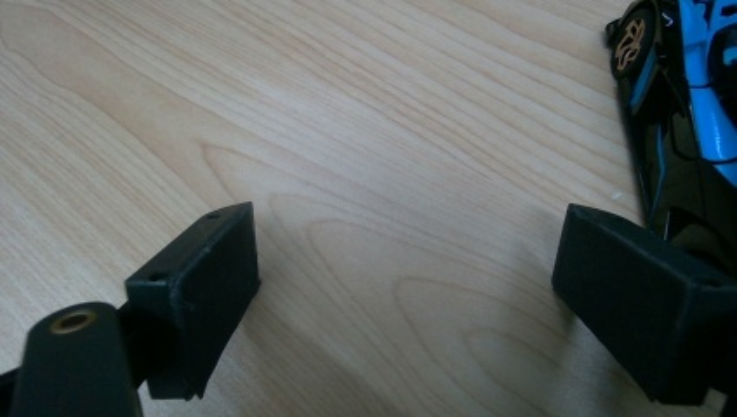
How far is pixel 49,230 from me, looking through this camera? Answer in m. 0.110 m.
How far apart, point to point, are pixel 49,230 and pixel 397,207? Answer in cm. 10.2 cm.
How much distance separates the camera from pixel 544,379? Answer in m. 0.090 m.
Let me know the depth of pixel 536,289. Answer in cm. 10.0 cm.
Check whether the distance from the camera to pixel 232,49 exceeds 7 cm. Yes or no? Yes.
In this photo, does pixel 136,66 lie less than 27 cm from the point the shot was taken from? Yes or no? Yes.
